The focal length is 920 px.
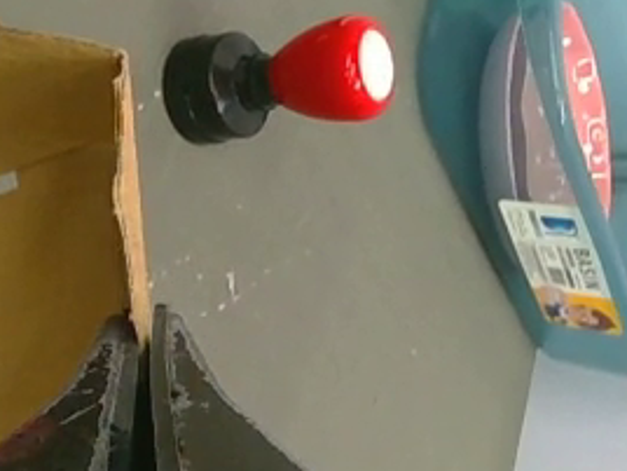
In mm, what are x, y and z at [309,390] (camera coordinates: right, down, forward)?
(-3, 68, 414)

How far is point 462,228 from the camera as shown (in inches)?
22.45

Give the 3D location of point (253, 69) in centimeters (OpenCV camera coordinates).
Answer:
(-2.1, -5.9, 32.2)

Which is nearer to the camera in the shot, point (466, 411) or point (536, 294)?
point (466, 411)

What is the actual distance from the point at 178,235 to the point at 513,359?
1.198ft

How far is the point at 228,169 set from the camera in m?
0.364

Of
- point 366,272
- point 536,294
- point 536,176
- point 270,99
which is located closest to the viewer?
point 270,99

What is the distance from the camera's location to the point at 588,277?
56.7cm

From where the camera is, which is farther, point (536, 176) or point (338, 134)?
point (536, 176)

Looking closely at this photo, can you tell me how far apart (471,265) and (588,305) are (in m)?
0.074

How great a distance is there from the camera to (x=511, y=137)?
21.46 inches

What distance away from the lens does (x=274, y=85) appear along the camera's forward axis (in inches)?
12.51

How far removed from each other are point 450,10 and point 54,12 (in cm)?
32.1

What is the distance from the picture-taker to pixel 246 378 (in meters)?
0.372

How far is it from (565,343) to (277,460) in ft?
1.942

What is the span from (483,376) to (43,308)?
1.493 ft

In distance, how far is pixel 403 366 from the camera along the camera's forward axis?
1.633ft

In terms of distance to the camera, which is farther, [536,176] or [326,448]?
[536,176]

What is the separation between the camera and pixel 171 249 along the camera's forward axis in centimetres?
33.2

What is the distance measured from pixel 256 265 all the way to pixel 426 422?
7.39 inches

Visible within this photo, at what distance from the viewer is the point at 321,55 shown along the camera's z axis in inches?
11.85

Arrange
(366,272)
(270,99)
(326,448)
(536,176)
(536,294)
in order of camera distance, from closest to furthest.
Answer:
(270,99), (326,448), (366,272), (536,176), (536,294)

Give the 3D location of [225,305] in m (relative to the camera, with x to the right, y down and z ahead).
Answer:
(-0.035, 0.027, 0.360)
